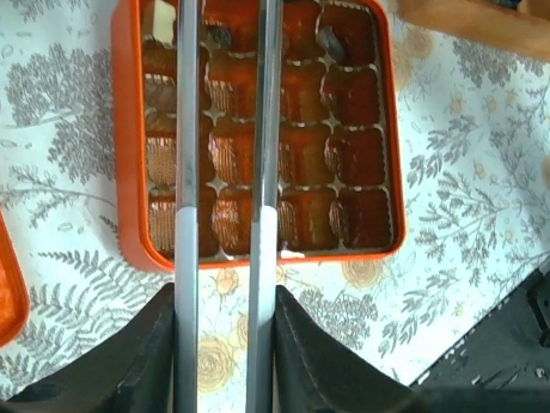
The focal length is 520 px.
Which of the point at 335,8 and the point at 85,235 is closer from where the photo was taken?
the point at 85,235

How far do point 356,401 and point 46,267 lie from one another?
27.3 cm

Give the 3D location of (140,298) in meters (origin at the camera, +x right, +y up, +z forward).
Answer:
(-0.087, -0.059, 0.324)

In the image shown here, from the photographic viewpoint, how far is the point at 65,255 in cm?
30.4

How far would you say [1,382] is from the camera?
0.913 ft

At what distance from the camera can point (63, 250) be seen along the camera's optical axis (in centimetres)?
30.4

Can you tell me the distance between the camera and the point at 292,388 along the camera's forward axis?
8.2cm

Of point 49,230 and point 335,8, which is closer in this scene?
point 49,230

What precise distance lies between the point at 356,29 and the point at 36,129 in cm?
23.3

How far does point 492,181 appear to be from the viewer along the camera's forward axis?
0.498 m

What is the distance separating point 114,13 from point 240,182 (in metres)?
0.137

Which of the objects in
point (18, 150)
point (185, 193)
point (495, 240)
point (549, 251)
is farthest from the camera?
point (549, 251)

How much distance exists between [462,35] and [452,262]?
0.210m

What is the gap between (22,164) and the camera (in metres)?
0.299

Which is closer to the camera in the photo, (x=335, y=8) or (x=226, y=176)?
(x=226, y=176)

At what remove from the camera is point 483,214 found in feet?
1.596

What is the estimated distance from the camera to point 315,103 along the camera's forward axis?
35.9 cm

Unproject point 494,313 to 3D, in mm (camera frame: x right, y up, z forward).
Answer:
(197, -97, 478)

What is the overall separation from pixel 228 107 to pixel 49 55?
117 millimetres

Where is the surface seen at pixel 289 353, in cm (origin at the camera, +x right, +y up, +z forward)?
(0.3, -2.7, 9.3)

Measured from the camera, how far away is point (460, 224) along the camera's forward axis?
471 mm

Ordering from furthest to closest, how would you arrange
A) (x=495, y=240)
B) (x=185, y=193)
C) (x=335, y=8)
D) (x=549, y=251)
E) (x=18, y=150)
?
(x=549, y=251)
(x=495, y=240)
(x=335, y=8)
(x=18, y=150)
(x=185, y=193)

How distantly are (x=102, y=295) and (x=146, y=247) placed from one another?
64mm
